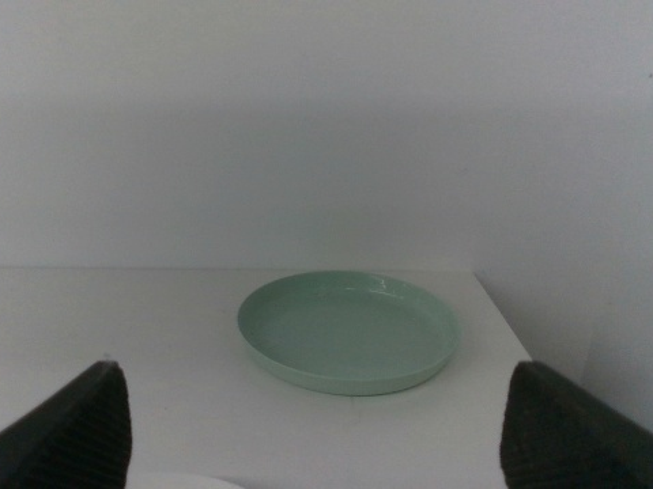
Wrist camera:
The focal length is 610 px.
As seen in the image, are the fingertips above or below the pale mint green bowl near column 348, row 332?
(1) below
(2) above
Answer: (1) below
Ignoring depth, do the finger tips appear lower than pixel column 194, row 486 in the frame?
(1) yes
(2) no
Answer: (2) no
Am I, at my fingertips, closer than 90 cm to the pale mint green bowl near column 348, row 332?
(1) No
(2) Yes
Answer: (2) Yes
